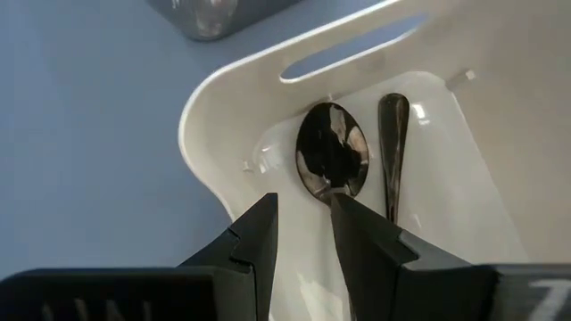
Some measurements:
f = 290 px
[INFO] the dark spoon near [332, 160] forward separation from the gripper tips along the gripper's pointing direction: 5 cm.
[INFO] lateral correction for the dark spoon near [332, 160]: Right.
